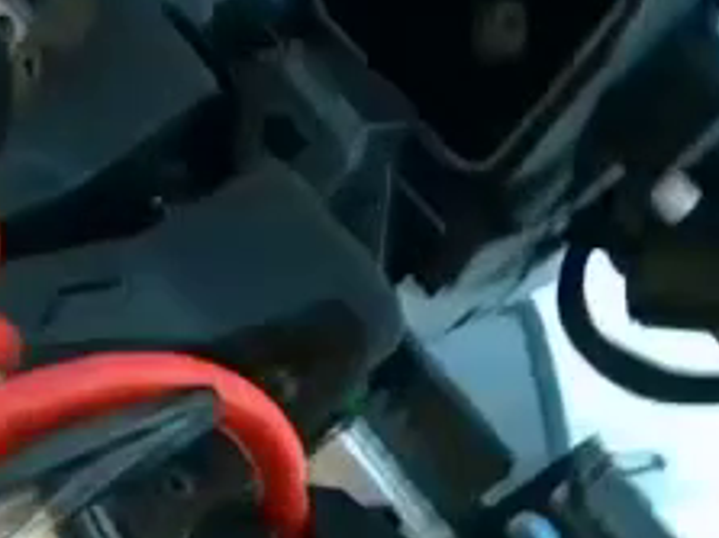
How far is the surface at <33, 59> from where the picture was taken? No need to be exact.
About 14 centimetres.
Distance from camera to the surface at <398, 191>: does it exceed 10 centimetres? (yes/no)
yes
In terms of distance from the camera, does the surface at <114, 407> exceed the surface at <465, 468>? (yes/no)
no
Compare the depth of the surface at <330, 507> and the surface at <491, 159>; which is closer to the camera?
The surface at <330, 507> is closer to the camera.
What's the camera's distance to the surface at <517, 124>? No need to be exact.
Close to 15 centimetres.
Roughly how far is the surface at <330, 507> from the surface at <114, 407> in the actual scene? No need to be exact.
They're about 2 centimetres apart.
